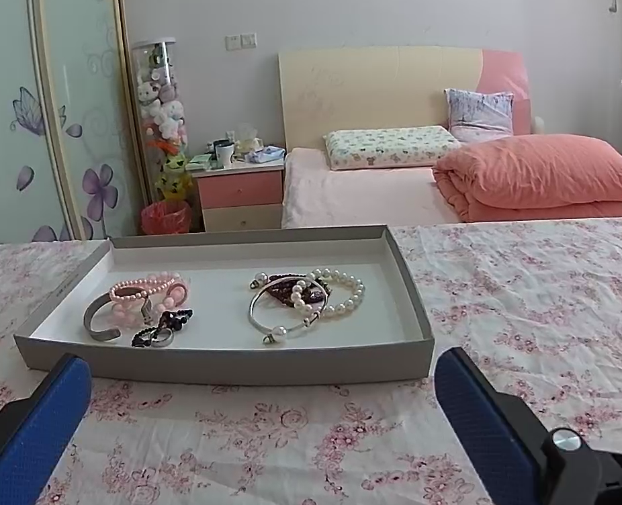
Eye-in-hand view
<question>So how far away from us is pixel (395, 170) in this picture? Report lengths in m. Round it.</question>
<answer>1.80 meters</answer>
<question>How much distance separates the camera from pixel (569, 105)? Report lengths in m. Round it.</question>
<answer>2.24 meters</answer>
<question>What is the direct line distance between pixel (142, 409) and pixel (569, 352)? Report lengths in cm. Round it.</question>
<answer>33 centimeters</answer>
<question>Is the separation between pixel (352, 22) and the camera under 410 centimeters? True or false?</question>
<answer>true</answer>
